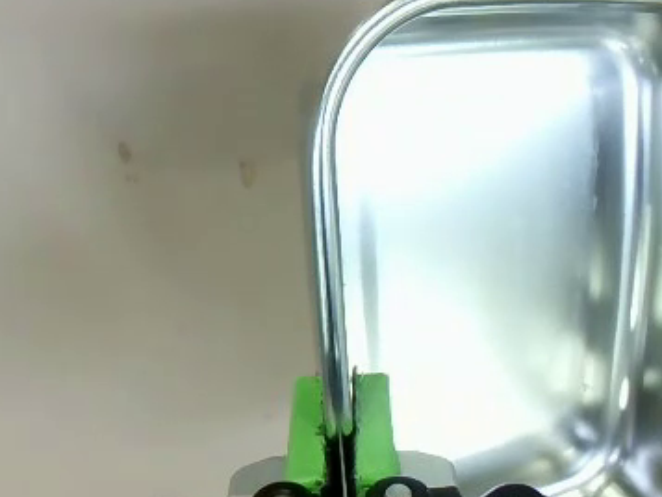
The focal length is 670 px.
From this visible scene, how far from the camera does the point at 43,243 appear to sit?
0.300m

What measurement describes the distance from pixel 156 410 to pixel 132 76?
167 millimetres

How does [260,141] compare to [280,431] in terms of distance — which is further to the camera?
[280,431]

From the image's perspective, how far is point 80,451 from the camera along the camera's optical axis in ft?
1.071

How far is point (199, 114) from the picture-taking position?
1.008ft

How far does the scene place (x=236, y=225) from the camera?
32.3 cm

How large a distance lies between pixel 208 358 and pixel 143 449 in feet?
0.205

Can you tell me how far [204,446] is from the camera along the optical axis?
0.344 metres

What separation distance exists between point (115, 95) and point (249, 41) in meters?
0.068

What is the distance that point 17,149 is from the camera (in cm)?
28.8

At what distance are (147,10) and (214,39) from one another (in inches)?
1.36

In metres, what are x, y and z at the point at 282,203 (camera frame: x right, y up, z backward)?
(-0.024, 0.022, -0.327)

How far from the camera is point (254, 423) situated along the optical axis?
0.349 m

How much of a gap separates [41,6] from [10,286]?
0.438 feet

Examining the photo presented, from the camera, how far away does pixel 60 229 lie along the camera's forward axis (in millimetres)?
301

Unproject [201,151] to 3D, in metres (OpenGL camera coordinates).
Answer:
(-0.061, 0.046, -0.311)

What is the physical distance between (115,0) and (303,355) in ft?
0.654

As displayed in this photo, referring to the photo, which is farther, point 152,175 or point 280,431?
point 280,431

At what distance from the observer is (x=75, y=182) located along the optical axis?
0.980 feet

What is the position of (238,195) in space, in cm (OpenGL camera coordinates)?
(-4.5, 2.5, -32.1)
